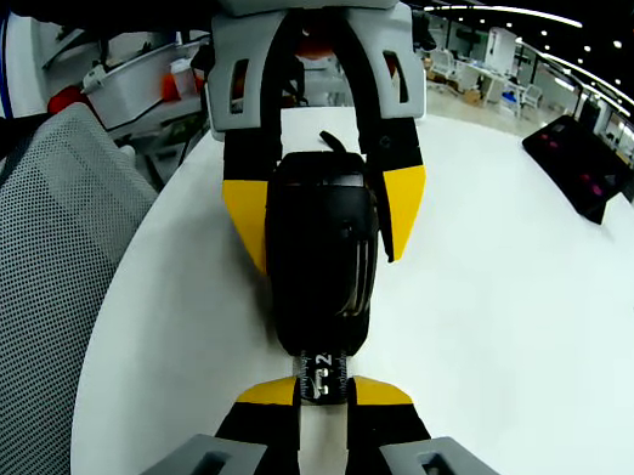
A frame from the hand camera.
pixel (235, 60) z-depth (metres):
0.092
real distance pixel (235, 60) to pixel (400, 373) (metres):
0.180
foreground pick, pixel (503, 71) vs pixel (400, 373):
pixel (400, 373)
pixel (407, 287) camera distance (metres):
0.164
depth to pixel (454, 436) (metres):
0.093
pixel (309, 29)/pixel (509, 68) closer to camera:
pixel (309, 29)
d(pixel (454, 436), pixel (309, 29)) (metres):
0.237
